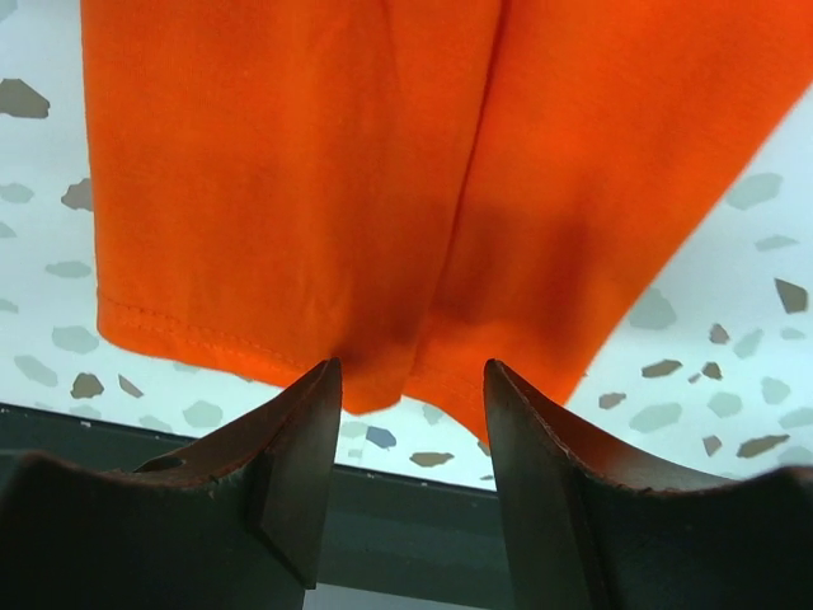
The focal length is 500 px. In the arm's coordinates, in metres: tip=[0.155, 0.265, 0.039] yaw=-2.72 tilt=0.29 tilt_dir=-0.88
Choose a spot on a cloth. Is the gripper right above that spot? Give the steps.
Cloth: at (416, 191)
Going straight down, the gripper lands at: (416, 340)
Offset right in the picture: about -0.001 m
Offset up in the picture: about 0.050 m
Picture right, in the arm's axes = (cos(yaw), sin(yaw)) = (cos(-2.72), sin(-2.72)) = (-0.912, -0.409)
Picture up, in the arm's axes = (-sin(yaw), cos(yaw)) = (0.409, -0.912)
Move = offset right * picture right + offset up * picture up = -0.001 * (-0.912, -0.409) + 0.050 * (0.409, -0.912) = (0.021, -0.045) m
New position = tip + move = (0.155, 0.265) + (0.021, -0.045) = (0.176, 0.220) m
Distance to move = sqrt(0.021^2 + (-0.045)^2) = 0.050 m
Lined up (within 0.02 m)? 0.050 >= 0.02, so no
